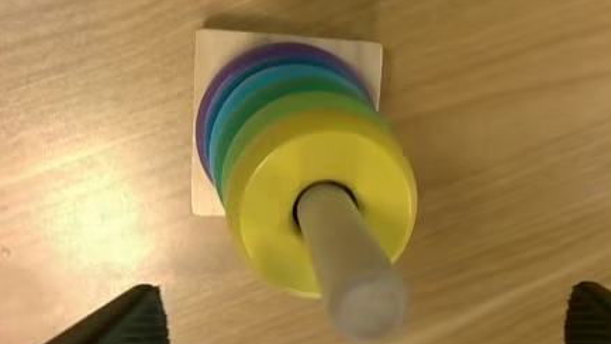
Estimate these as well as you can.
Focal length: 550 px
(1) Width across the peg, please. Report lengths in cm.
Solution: approximately 1.4 cm
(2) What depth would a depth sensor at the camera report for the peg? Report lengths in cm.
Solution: approximately 11.0 cm
